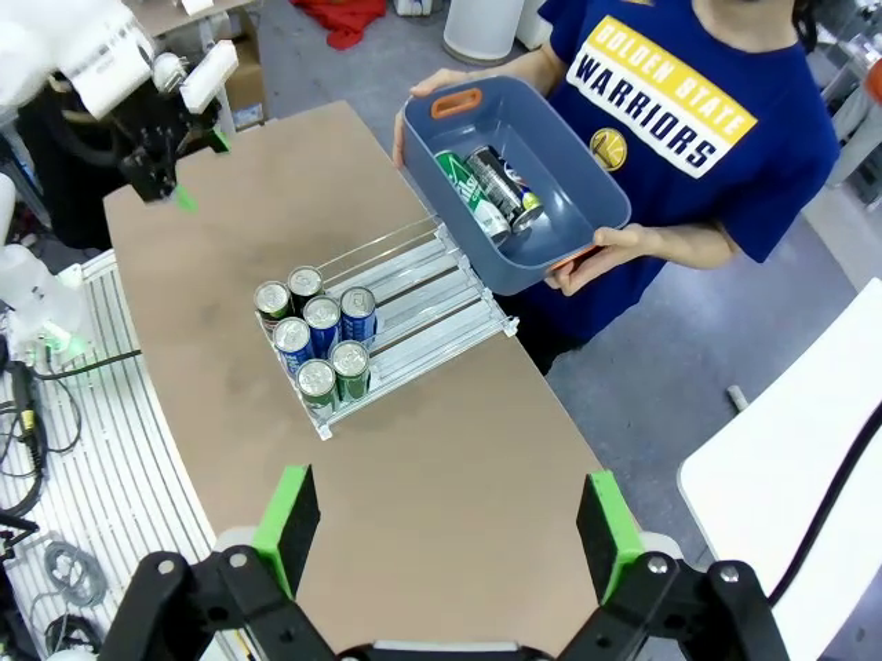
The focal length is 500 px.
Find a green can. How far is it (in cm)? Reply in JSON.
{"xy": [350, 358], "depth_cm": 65.9}
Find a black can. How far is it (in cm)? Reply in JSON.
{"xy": [506, 189], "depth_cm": 60.6}
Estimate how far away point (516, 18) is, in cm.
221.1
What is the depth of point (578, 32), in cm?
61.6
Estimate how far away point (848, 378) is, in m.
0.95
